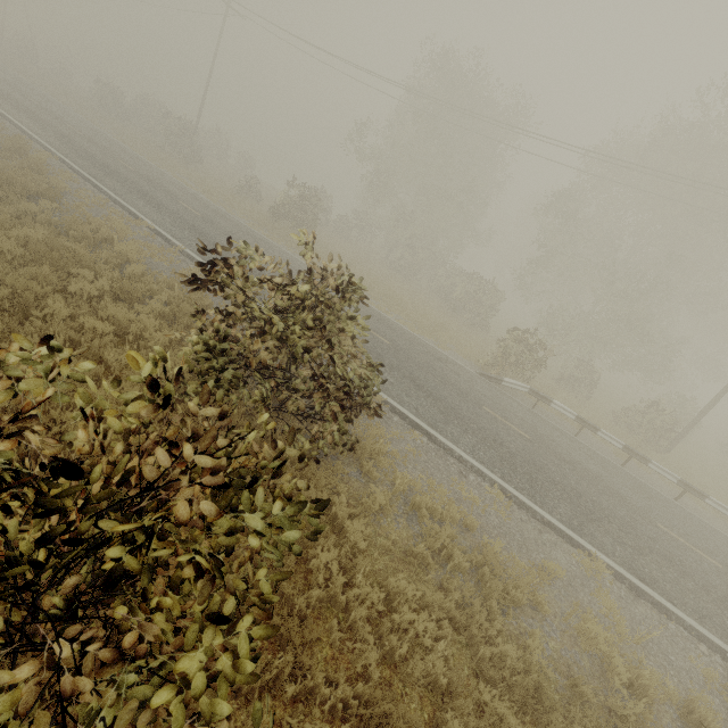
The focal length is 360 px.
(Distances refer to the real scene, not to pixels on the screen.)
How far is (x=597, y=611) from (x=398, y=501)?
13.9ft

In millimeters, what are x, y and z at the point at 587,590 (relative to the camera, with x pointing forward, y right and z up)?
(7227, 4438, -4505)

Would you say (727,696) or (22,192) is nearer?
(727,696)

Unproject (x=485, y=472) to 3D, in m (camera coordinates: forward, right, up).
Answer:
(9.10, 3.03, -2.72)

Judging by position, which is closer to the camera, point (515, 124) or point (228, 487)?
point (228, 487)

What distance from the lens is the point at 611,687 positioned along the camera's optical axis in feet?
18.3

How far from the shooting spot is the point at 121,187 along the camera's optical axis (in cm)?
1614

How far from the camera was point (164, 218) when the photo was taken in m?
15.0

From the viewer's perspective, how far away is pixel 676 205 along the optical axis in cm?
2203

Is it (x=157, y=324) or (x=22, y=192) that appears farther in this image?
(x=22, y=192)

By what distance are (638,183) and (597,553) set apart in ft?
79.9

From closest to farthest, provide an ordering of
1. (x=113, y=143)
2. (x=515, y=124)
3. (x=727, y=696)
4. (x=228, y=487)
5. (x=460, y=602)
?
(x=228, y=487) < (x=460, y=602) < (x=727, y=696) < (x=113, y=143) < (x=515, y=124)

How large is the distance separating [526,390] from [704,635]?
362 inches

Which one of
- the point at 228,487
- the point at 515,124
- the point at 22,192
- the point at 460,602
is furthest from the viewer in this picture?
the point at 515,124

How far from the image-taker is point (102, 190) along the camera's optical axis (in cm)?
1495

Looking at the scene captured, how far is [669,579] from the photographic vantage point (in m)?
8.51

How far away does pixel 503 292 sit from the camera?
78.5 feet

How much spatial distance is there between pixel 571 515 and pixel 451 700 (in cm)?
620

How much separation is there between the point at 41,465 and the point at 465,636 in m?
5.49

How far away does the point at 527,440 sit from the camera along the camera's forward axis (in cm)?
1171

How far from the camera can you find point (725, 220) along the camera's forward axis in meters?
19.7
